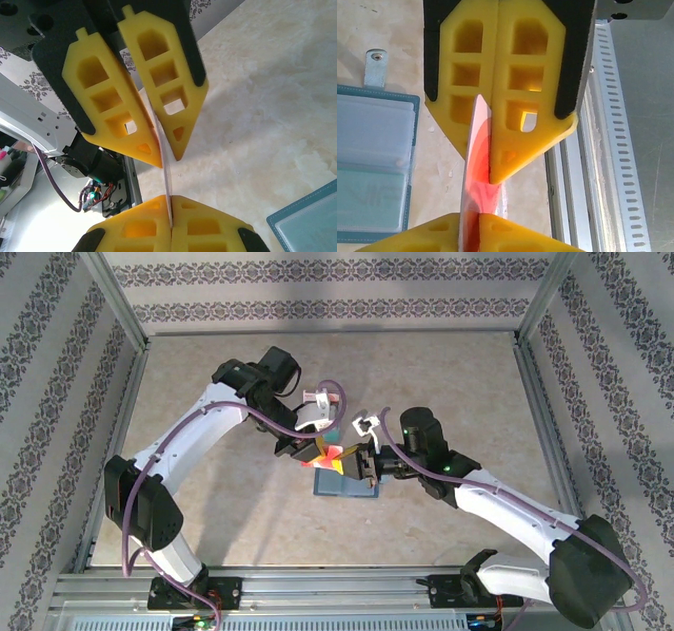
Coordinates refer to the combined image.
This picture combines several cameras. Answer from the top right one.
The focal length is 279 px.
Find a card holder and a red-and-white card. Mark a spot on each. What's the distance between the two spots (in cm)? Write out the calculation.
Card holder: pixel (359, 89), depth ~ 30.0 cm
Red-and-white card: pixel (474, 184), depth ~ 8.0 cm
Gap across the image ~ 13.2 cm
Depth gap = 30.0 - 8.0 = 22.0 cm
Distance = sqrt(gap across the image**2 + depth gap**2) = sqrt(13.2**2 + 22.0**2) = 25.7 cm
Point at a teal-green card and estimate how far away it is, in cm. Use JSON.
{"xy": [352, 198], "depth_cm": 26.8}
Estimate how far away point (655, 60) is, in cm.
45.3
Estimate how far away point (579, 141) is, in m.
0.371
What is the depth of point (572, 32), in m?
0.074
